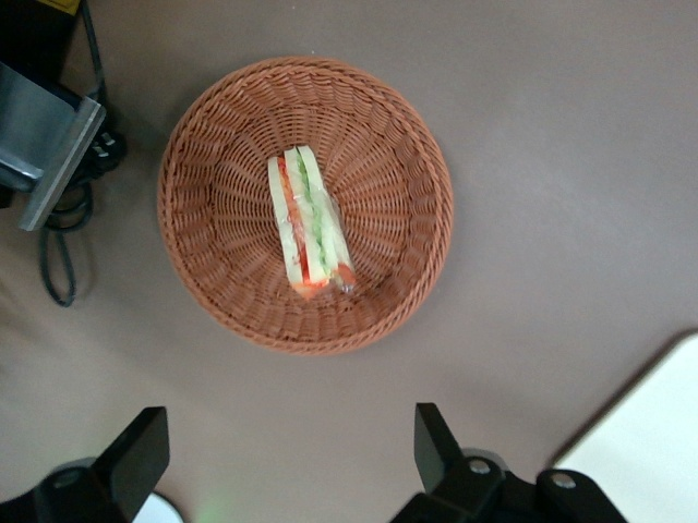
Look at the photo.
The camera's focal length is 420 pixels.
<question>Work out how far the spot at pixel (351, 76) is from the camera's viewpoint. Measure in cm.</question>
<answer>37.7</answer>
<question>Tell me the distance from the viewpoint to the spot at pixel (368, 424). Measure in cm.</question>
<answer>53.8</answer>
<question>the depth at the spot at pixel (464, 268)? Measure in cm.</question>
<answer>46.7</answer>
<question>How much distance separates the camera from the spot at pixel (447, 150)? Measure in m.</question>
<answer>0.433</answer>
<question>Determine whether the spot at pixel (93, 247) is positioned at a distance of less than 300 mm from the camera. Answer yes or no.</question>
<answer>no</answer>
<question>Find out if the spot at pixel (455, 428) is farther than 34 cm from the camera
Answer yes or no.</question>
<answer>yes</answer>
